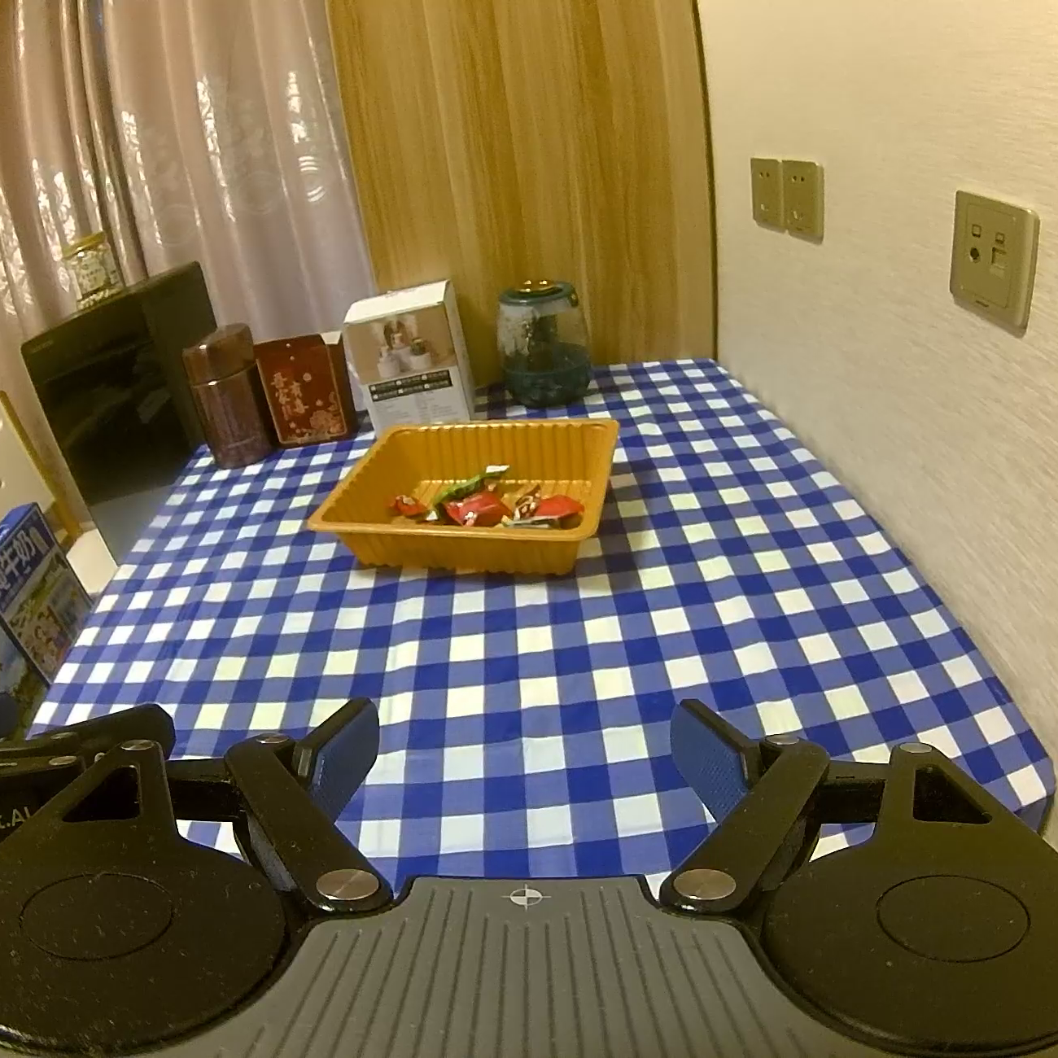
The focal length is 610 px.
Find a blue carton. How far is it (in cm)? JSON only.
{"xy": [18, 578], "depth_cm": 80.7}
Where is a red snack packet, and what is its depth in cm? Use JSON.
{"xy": [483, 509], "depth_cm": 59.3}
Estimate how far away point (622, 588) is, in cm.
52.3
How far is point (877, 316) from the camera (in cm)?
46.8
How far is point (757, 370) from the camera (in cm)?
78.4
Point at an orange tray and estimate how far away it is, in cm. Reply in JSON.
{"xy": [560, 453], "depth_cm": 65.9}
